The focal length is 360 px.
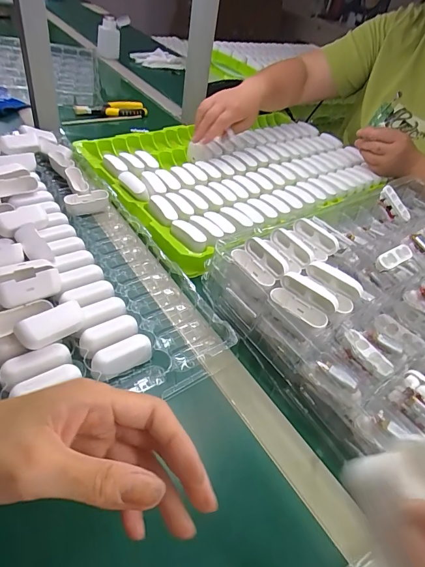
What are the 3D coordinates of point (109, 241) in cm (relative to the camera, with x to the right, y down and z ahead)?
(-14.9, -6.1, 52.6)

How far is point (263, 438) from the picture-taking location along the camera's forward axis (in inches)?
14.10

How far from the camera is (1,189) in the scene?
0.512 meters

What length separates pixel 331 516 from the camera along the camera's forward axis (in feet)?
1.013

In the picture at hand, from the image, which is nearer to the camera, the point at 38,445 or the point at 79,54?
the point at 38,445

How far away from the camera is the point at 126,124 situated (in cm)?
86.8

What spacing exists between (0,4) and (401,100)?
59.10 inches

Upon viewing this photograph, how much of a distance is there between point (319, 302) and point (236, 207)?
276mm

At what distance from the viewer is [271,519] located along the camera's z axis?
31.2 cm

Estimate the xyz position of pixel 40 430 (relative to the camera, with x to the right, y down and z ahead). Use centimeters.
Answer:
(-8.4, 7.2, 17.8)

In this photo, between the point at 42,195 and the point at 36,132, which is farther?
the point at 36,132

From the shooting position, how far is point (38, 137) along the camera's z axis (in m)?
0.637

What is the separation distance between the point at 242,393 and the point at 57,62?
1233mm

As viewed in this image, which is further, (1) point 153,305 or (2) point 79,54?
(2) point 79,54

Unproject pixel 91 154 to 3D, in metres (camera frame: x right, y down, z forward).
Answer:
(-0.237, -0.253, 0.714)

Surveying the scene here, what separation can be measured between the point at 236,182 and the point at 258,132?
0.747 feet

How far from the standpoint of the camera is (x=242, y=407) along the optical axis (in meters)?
0.377

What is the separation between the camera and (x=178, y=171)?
2.130ft

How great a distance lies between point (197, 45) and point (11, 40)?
2.049 feet

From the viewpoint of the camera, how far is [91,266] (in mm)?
449

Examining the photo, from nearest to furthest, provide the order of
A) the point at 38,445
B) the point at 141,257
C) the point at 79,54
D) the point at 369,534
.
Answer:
1. the point at 38,445
2. the point at 369,534
3. the point at 141,257
4. the point at 79,54

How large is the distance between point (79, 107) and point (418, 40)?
749 millimetres

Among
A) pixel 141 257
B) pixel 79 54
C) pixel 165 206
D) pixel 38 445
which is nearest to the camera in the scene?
pixel 38 445
